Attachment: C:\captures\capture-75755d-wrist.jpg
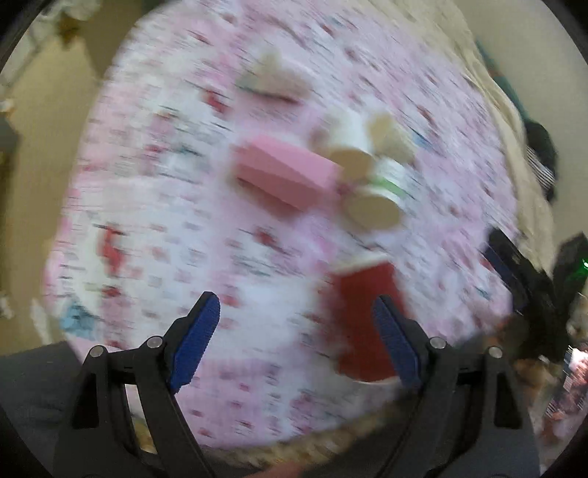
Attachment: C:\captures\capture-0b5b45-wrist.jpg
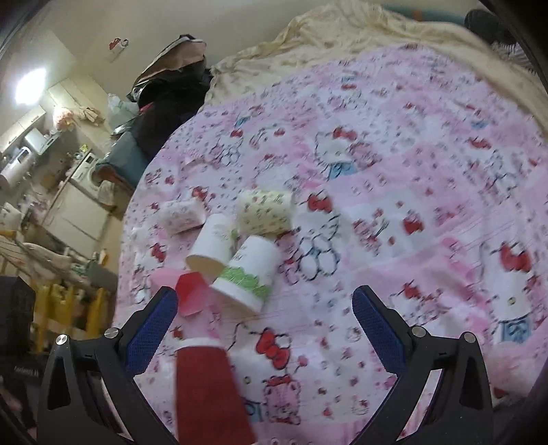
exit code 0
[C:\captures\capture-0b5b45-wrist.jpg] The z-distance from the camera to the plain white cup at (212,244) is 27.2 centimetres.
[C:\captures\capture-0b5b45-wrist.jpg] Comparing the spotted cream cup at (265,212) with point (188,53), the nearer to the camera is the spotted cream cup at (265,212).
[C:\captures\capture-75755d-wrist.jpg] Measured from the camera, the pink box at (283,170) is 21.0 centimetres away.
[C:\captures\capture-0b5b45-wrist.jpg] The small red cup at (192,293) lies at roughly 28.9 centimetres from the camera.
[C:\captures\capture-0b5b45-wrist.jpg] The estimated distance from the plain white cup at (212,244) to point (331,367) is 20.7 centimetres.
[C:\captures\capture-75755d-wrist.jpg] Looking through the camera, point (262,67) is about 24.2 centimetres away.
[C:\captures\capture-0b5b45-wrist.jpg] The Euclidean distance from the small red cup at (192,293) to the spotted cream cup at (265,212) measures 16.1 centimetres.
